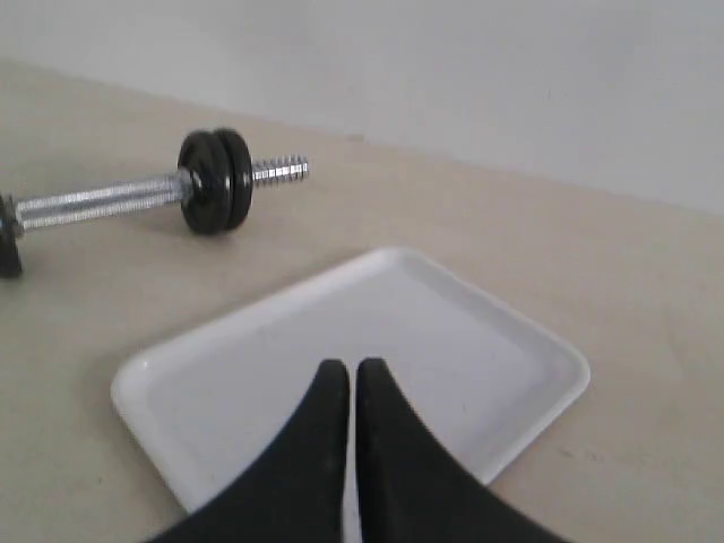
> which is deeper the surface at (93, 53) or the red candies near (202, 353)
not visible
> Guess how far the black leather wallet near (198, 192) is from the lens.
can't see any black leather wallet
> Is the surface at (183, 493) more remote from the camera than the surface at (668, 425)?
nope
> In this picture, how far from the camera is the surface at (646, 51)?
about 54.9 cm
